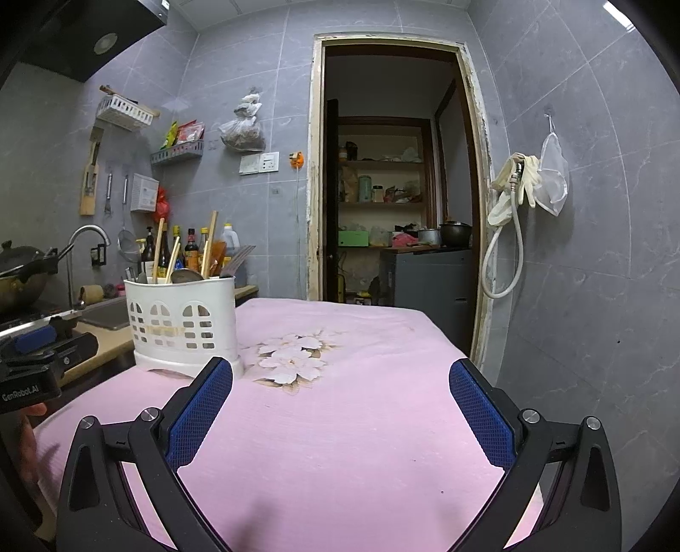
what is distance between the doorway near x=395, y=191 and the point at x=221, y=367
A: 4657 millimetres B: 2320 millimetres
B
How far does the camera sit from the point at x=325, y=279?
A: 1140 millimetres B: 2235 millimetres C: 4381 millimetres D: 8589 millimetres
A
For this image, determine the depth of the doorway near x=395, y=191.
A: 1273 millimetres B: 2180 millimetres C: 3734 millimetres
B
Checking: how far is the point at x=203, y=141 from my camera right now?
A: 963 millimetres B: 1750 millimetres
A
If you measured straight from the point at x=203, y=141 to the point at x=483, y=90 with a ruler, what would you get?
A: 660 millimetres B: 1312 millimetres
B
